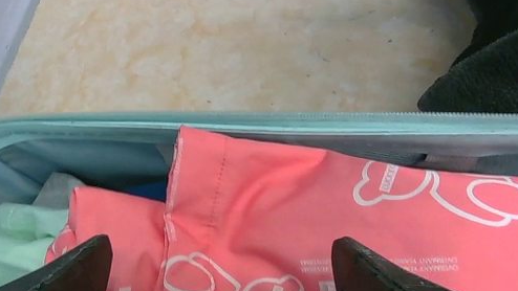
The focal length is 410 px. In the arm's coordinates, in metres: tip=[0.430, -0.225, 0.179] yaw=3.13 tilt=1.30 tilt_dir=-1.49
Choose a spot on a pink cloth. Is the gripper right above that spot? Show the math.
Pink cloth: pixel (298, 217)
Spot straight below the gripper: (248, 271)
Error right in the image ≈ 0.025 m
Error up in the image ≈ 0.019 m
Image right, in the arm's axes = (cos(yaw), sin(yaw)) = (cos(3.13), sin(3.13)) = (-1.000, 0.012)
Image up, in the arm's axes = (-sin(yaw), cos(yaw)) = (-0.012, -1.000)
Move = error right × image right + error up × image up = 0.025 × (-1.000, 0.012) + 0.019 × (-0.012, -1.000) = (-0.025, -0.019) m
Goal = tip + move = (0.430, -0.225) + (-0.025, -0.019) = (0.405, -0.244) m
Distance to move = √((-0.025)² + (-0.019)²) = 0.031 m
Lined up (within 0.02 m)? 0.031 ≥ 0.02, so no
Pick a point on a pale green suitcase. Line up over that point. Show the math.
Pale green suitcase: pixel (298, 122)
Spot straight below the gripper: (248, 271)
Error right in the image ≈ 0.027 m
Error up in the image ≈ 0.072 m
Image right, in the arm's axes = (cos(yaw), sin(yaw)) = (cos(3.13), sin(3.13)) = (-1.000, 0.012)
Image up, in the arm's axes = (-sin(yaw), cos(yaw)) = (-0.012, -1.000)
Move = error right × image right + error up × image up = 0.027 × (-1.000, 0.012) + 0.072 × (-0.012, -1.000) = (-0.028, -0.072) m
Goal = tip + move = (0.430, -0.225) + (-0.028, -0.072) = (0.402, -0.297) m
Distance to move = √((-0.028)² + (-0.072)²) = 0.077 m
Lined up before the move (within 0.02 m)? 0.077 ≥ 0.02, so no
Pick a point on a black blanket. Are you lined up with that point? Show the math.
Black blanket: pixel (497, 49)
Spot straight below the gripper: (248, 271)
Error right in the image ≈ 0.120 m
Error up in the image ≈ 0.093 m
Image right, in the arm's axes = (cos(yaw), sin(yaw)) = (cos(3.13), sin(3.13)) = (-1.000, 0.012)
Image up, in the arm's axes = (-sin(yaw), cos(yaw)) = (-0.012, -1.000)
Move = error right × image right + error up × image up = 0.120 × (-1.000, 0.012) + 0.093 × (-0.012, -1.000) = (-0.121, -0.092) m
Goal = tip + move = (0.430, -0.225) + (-0.121, -0.092) = (0.309, -0.317) m
Distance to move = √((-0.121)² + (-0.092)²) = 0.152 m
Lined up (within 0.02 m)? 0.152 ≥ 0.02, so no
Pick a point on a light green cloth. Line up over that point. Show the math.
Light green cloth: pixel (16, 232)
Spot straight below the gripper: (248, 271)
Error right in the image ≈ -0.135 m
Error up in the image ≈ 0.030 m
Image right, in the arm's axes = (cos(yaw), sin(yaw)) = (cos(3.13), sin(3.13)) = (-1.000, 0.012)
Image up, in the arm's axes = (-sin(yaw), cos(yaw)) = (-0.012, -1.000)
Move = error right × image right + error up × image up = -0.135 × (-1.000, 0.012) + 0.030 × (-0.012, -1.000) = (0.135, -0.032) m
Goal = tip + move = (0.430, -0.225) + (0.135, -0.032) = (0.565, -0.257) m
Distance to move = √(0.135² + (-0.032)²) = 0.139 m
Lined up before the move (within 0.02 m)? 0.139 ≥ 0.02, so no
